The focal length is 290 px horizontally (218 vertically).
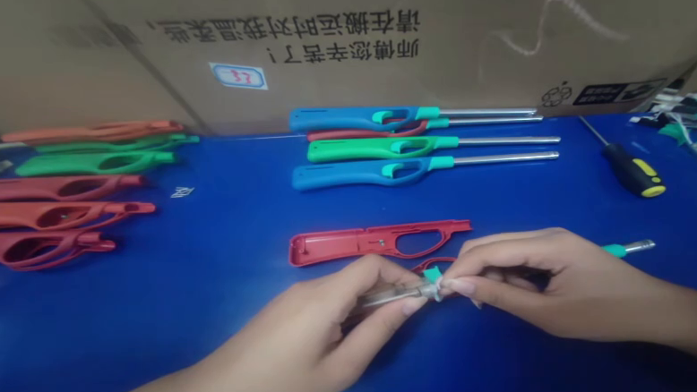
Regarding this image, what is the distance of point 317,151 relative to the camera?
0.31 metres

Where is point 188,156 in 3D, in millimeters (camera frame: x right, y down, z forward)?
(-170, -53, 359)

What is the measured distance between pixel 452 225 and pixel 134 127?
13.74 inches

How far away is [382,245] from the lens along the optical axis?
23.3 centimetres

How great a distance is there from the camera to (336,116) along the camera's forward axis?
12.41 inches

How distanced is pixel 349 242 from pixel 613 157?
28.1 cm

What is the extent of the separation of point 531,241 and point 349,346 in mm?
121

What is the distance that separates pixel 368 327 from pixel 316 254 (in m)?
0.10

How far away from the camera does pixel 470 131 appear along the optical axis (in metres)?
0.32

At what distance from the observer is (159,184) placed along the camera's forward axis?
12.98 inches

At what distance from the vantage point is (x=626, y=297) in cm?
11.7

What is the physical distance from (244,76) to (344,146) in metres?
0.12

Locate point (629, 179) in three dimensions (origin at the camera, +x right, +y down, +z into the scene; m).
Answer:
(0.262, -0.022, 0.236)

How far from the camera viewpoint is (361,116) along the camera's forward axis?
314 millimetres

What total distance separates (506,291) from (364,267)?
8.3 centimetres

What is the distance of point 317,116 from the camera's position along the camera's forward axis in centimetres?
31.7

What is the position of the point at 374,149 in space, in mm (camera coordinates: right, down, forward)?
(28, -62, 304)

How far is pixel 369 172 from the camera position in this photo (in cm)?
27.9
